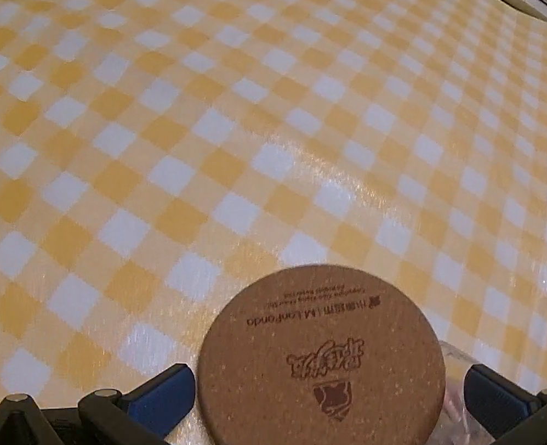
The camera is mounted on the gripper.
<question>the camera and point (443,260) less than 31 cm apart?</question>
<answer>yes</answer>
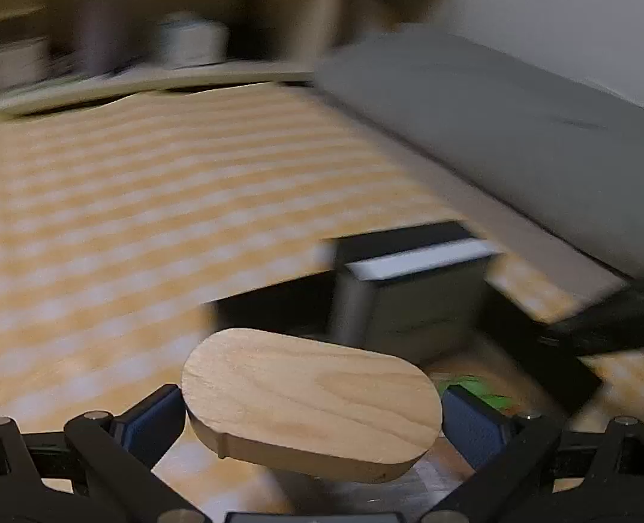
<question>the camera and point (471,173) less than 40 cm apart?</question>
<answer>no</answer>
